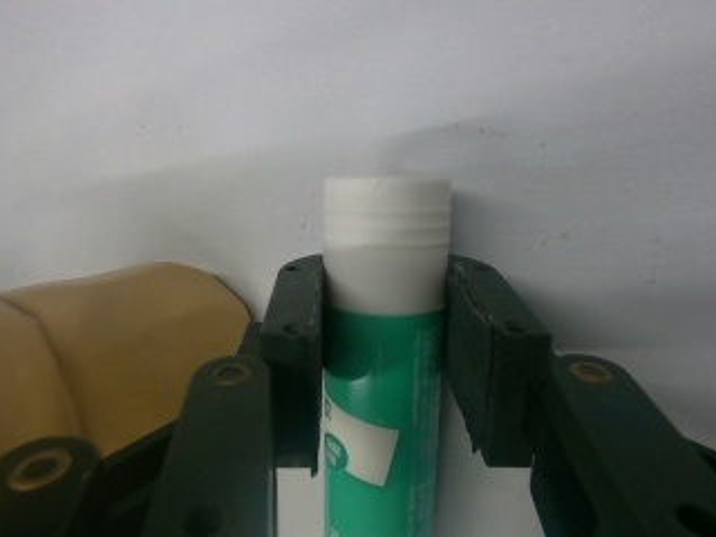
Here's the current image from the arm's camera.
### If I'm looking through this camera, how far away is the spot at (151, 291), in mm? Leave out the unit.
119

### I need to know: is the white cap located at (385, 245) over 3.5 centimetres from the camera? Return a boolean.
true

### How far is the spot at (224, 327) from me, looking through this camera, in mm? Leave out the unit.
127

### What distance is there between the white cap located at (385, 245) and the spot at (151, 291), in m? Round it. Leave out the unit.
0.07

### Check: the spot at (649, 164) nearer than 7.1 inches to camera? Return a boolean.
true

